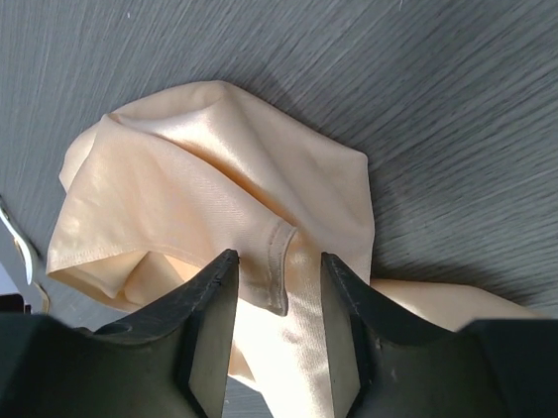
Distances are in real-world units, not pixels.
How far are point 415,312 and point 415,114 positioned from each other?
0.267 feet

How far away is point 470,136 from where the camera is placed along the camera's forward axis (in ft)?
0.453

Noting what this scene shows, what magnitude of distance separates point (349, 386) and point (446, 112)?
103 mm

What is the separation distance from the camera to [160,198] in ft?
0.639

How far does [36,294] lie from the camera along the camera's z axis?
62.3 cm

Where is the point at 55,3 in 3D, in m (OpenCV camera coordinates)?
(-0.155, -0.142, 0.271)

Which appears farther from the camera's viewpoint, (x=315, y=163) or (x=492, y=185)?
(x=315, y=163)

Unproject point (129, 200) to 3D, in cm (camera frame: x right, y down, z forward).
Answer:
(-8.4, -0.5, 21.8)

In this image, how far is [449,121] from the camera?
5.54 inches

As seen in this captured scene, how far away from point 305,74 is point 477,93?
0.071m

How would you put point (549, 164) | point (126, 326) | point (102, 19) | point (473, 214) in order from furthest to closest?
point (102, 19)
point (473, 214)
point (549, 164)
point (126, 326)

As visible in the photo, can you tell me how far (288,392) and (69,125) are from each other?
284 mm

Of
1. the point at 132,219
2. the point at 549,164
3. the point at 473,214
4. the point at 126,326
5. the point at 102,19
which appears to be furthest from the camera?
the point at 102,19

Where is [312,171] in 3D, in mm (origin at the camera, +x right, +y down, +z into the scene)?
(14, -16, 164)

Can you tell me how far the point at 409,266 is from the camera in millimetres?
174

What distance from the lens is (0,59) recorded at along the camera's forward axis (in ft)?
1.197

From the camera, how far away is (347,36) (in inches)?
6.02

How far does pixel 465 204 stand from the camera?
0.486 ft

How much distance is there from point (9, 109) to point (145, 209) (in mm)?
294

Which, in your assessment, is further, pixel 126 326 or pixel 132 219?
pixel 132 219

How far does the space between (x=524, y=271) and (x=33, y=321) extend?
0.520 ft

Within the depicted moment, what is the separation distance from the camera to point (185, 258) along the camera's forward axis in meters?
0.198
